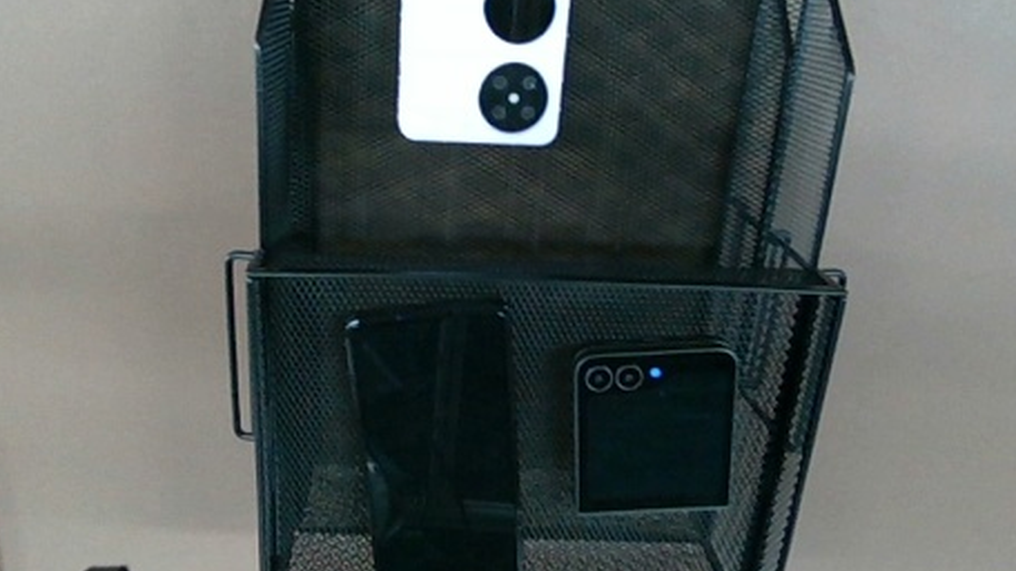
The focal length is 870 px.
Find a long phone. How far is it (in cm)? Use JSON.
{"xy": [435, 453], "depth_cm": 39.0}
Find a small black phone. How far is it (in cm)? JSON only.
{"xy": [656, 429], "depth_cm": 38.5}
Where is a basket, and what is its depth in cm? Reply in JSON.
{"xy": [807, 76], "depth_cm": 39.7}
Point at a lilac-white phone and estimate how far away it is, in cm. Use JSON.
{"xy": [489, 41], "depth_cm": 38.1}
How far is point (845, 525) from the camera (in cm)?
57.9
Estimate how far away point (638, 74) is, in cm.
47.2
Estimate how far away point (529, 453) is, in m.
0.411
